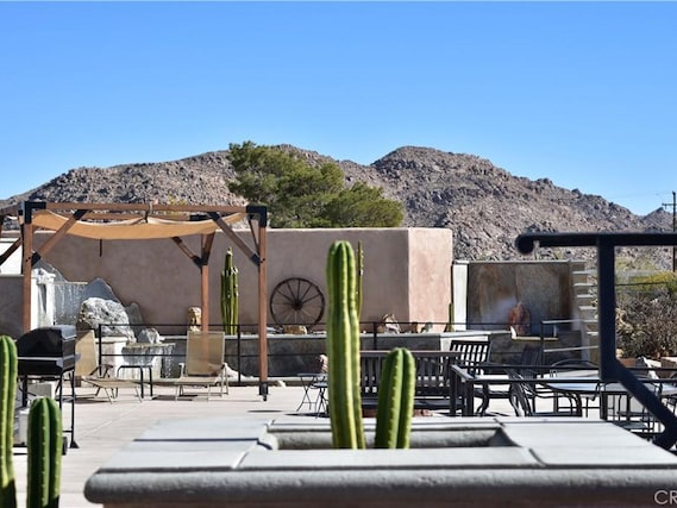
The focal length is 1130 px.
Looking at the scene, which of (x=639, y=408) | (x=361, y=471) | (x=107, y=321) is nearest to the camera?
(x=361, y=471)

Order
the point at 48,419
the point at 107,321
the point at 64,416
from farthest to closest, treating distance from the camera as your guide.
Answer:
the point at 107,321
the point at 64,416
the point at 48,419

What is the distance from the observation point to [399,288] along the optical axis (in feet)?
60.8

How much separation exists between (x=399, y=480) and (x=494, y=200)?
64.6 metres

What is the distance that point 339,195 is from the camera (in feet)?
154

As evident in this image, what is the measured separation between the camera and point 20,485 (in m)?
6.34

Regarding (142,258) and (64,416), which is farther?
(142,258)

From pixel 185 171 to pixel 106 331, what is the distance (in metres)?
48.8

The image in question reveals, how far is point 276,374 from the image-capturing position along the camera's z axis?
1518cm

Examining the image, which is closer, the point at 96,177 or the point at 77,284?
the point at 77,284

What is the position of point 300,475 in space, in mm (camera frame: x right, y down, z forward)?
(-98, 570, 2914)

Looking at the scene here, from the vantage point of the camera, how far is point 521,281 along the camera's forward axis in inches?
767

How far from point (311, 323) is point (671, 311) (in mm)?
5893

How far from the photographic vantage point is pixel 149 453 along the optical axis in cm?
327

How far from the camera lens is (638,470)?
2968 millimetres

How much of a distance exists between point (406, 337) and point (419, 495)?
1208 centimetres

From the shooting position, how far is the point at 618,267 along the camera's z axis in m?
42.6

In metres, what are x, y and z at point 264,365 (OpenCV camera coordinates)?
(-0.81, 1.23, 12.41)

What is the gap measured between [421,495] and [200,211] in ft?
31.1

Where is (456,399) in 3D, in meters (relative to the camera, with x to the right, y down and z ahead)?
(0.74, 0.91, 7.08)

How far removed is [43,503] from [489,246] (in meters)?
56.9

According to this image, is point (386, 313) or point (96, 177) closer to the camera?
point (386, 313)
